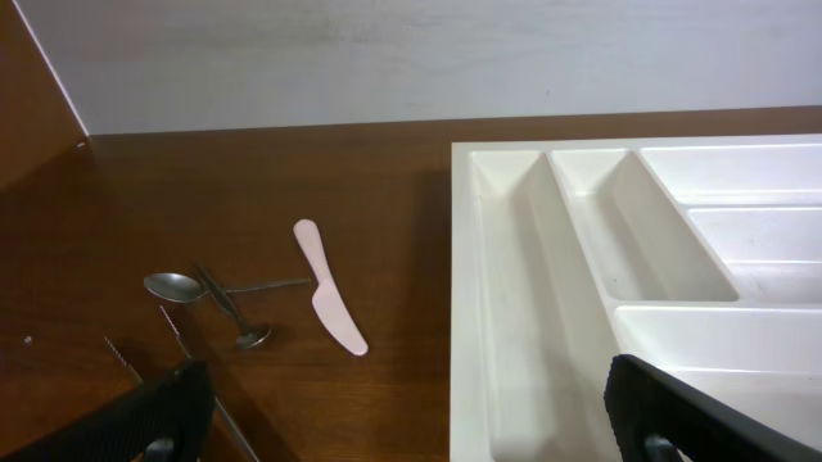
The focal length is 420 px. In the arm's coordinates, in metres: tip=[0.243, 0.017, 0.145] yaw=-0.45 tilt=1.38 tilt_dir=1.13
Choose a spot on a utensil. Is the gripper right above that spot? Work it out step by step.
Utensil: at (252, 338)
Where the gripper would land: below the picture
Gap right in the picture ≈ -0.125 m
Gap up in the picture ≈ 0.139 m
Picture right, in the arm's axes = (cos(yaw), sin(yaw)) = (cos(-0.45), sin(-0.45)) = (0.900, -0.435)
Picture up, in the arm's axes = (-sin(yaw), cos(yaw)) = (0.435, 0.900)
Move = gap right · picture right + gap up · picture up = -0.125 · (0.900, -0.435) + 0.139 · (0.435, 0.900) = (-0.052, 0.179) m
Target = tip + move = (0.243, 0.017) + (-0.052, 0.179) = (0.191, 0.196) m
Distance to move = √((-0.052)² + 0.179²) = 0.186 m
Lined up (within 0.02 m)? 0.186 ≥ 0.02, so no
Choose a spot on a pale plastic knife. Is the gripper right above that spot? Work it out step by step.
Pale plastic knife: at (326, 300)
Where the gripper would land: below the picture
Gap right in the picture ≈ -0.076 m
Gap up in the picture ≈ 0.174 m
Picture right, in the arm's axes = (cos(yaw), sin(yaw)) = (cos(-0.45), sin(-0.45)) = (0.900, -0.435)
Picture up, in the arm's axes = (-sin(yaw), cos(yaw)) = (0.435, 0.900)
Move = gap right · picture right + gap up · picture up = -0.076 · (0.900, -0.435) + 0.174 · (0.435, 0.900) = (0.007, 0.190) m
Target = tip + move = (0.243, 0.017) + (0.007, 0.190) = (0.250, 0.207) m
Distance to move = √(0.007² + 0.190²) = 0.190 m
Lined up (within 0.02 m)? 0.190 ≥ 0.02, so no
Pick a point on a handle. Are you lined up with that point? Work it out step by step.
Handle: at (306, 231)
Where the gripper would land: below the picture
Gap right in the picture ≈ -0.112 m
Gap up in the picture ≈ 0.267 m
Picture right, in the arm's axes = (cos(yaw), sin(yaw)) = (cos(-0.45), sin(-0.45)) = (0.900, -0.435)
Picture up, in the arm's axes = (-sin(yaw), cos(yaw)) = (0.435, 0.900)
Move = gap right · picture right + gap up · picture up = -0.112 · (0.900, -0.435) + 0.267 · (0.435, 0.900) = (0.015, 0.289) m
Target = tip + move = (0.243, 0.017) + (0.015, 0.289) = (0.258, 0.306) m
Distance to move = √(0.015² + 0.289²) = 0.289 m
Lined up (within 0.02 m)? 0.289 ≥ 0.02, so no
